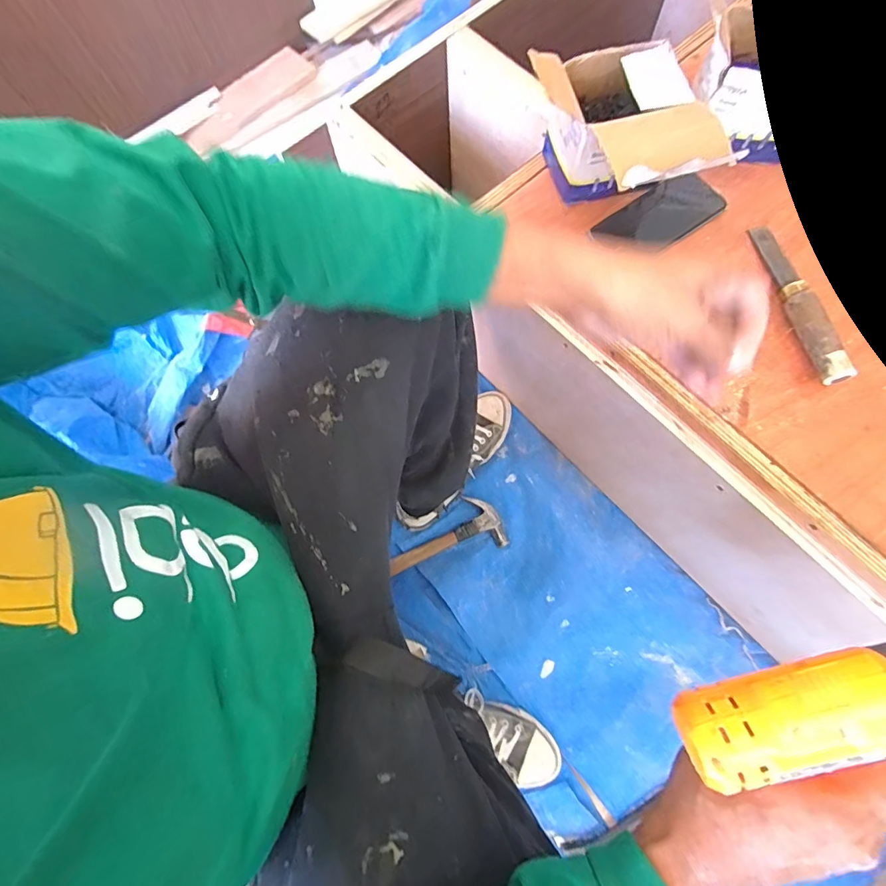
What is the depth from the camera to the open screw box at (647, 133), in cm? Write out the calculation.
Edges: (545, 162), (719, 119)
True span across the view ~ 19.5 cm
Span in pixels = sqrt((719 - 545)**2 + (162 - 119)**2) = 179 px
Focal length ~ 460 px
Distance = focal length * true span / span in pixels = 460 * 19.5 / 179 = 50.1 cm
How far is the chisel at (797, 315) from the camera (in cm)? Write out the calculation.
Edges: (760, 226), (840, 382)
True span across the view ~ 18.8 cm
Span in pixels = sqrt((840 - 760)**2 + (382 - 226)**2) = 175 px
Distance = focal length * true span / span in pixels = 460 * 18.8 / 175 = 49.4 cm
